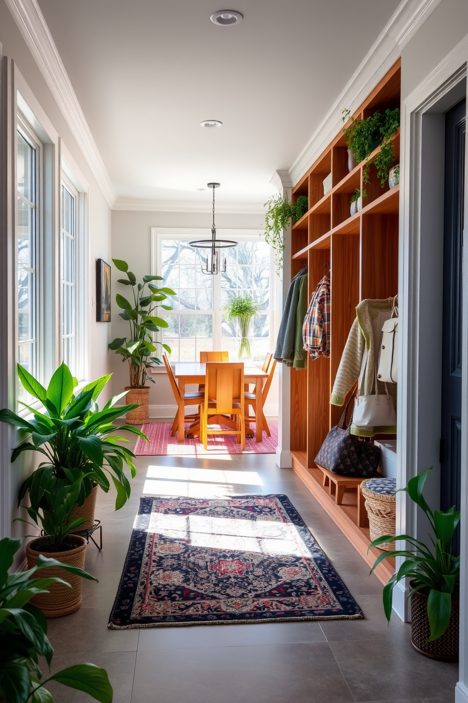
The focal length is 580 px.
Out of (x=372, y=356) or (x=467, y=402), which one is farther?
(x=372, y=356)

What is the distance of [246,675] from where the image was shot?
2041 millimetres

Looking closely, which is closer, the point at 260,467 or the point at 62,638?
the point at 62,638

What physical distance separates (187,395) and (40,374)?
9.12 feet

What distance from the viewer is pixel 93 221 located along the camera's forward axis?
544 cm

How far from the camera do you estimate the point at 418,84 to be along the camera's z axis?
2316 millimetres

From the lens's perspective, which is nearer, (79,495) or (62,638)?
(62,638)

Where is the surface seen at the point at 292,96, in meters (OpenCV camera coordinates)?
(0.36, -1.58, 3.57)

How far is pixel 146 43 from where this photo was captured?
288cm

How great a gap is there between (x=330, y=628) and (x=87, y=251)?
12.4 ft

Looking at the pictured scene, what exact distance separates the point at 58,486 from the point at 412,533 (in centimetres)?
157

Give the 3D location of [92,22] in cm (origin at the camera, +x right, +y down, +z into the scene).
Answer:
(-66, -153, 269)

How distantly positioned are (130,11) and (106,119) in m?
1.55

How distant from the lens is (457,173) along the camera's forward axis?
2.23 metres

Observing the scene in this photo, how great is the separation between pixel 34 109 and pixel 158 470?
3024 mm

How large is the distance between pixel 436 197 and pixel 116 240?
5573 mm

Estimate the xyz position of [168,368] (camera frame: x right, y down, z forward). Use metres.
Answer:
(-0.70, 0.18, 6.14)

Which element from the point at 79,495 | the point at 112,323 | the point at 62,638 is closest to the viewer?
the point at 62,638

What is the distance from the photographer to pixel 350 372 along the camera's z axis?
3260 mm

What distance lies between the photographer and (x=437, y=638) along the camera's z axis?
1.96 metres

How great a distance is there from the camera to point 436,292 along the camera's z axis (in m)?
2.35

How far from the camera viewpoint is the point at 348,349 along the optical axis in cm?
325

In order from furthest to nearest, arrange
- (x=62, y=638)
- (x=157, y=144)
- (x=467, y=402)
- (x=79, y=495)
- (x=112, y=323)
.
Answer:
(x=112, y=323), (x=157, y=144), (x=79, y=495), (x=62, y=638), (x=467, y=402)
